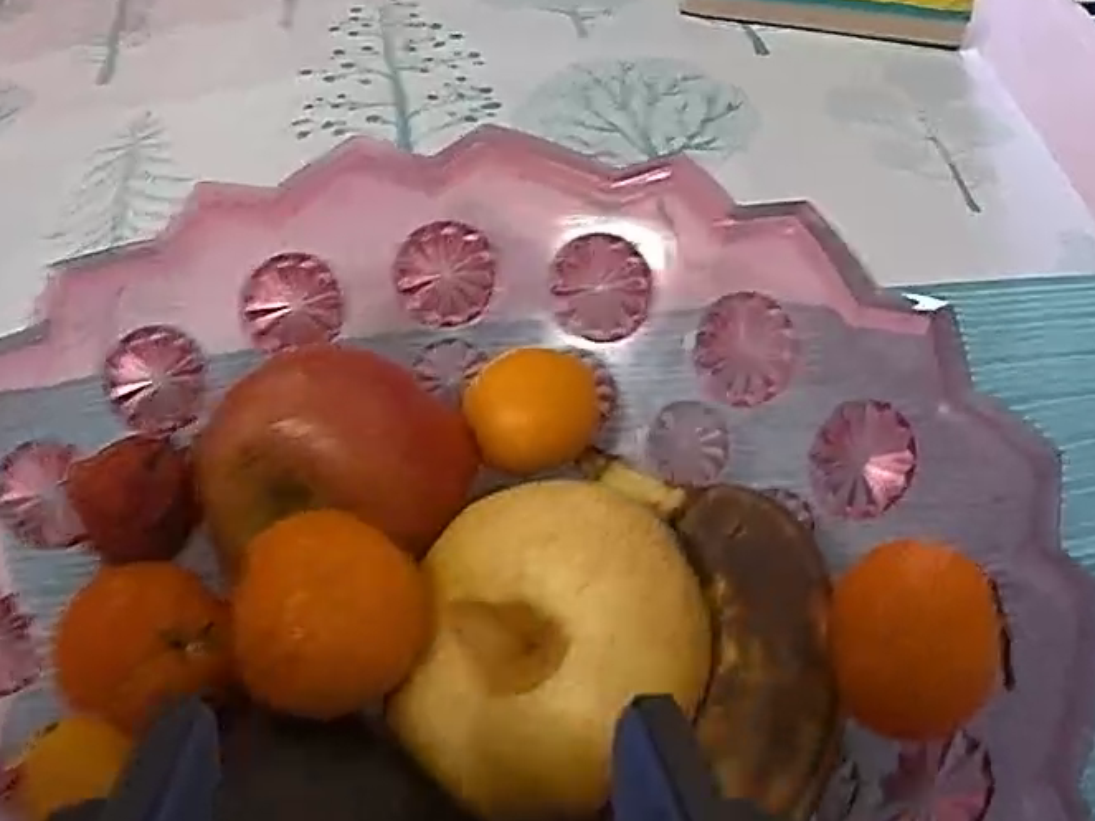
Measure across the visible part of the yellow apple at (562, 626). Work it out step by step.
Real size ≈ 6.8 cm
Edge pixels: (428, 770), (659, 522)
Apparent size = √((659 − 428)² + (770 − 522)²) = 339 px
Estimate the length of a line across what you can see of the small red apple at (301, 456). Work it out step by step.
Real size ≈ 6.5 cm
Edge pixels: (193, 465), (473, 442)
Apparent size = √((473 − 193)² + (465 − 442)²) = 281 px
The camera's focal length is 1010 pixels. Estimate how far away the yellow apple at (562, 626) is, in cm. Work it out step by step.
Distance from the camera = focal length × real size / apparent size = 1010 × 6.8 / 339 = 20.3 cm
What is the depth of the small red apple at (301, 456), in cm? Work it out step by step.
Distance from the camera = focal length × real size / apparent size = 1010 × 6.5 / 281 = 23.4 cm
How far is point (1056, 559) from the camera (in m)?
0.179
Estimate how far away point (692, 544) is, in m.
0.225
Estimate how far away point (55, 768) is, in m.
0.192
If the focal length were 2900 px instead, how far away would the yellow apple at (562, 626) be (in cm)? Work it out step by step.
Distance from the camera = focal length × real size / apparent size = 2900 × 6.8 / 339 = 58.2 cm
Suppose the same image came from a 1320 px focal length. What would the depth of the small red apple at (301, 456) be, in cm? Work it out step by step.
Distance from the camera = focal length × real size / apparent size = 1320 × 6.5 / 281 = 30.5 cm
